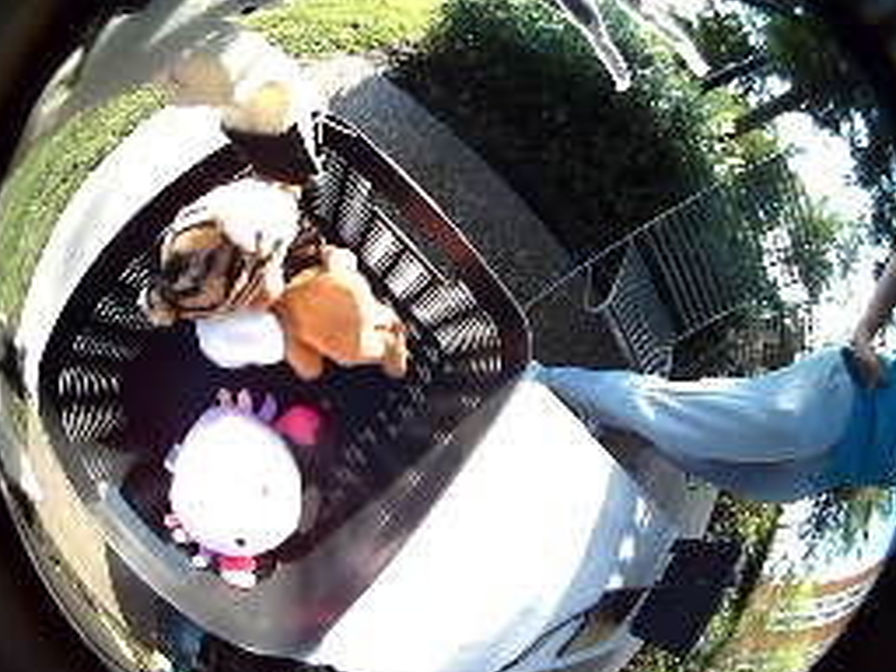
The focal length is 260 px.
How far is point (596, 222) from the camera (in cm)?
117.5
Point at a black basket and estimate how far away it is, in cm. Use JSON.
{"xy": [358, 481], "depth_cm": 24.6}
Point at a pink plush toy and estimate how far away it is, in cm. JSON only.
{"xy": [239, 481], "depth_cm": 13.9}
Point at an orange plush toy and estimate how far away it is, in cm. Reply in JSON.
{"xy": [327, 309], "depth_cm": 20.1}
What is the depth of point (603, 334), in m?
1.289
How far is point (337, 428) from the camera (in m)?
0.257
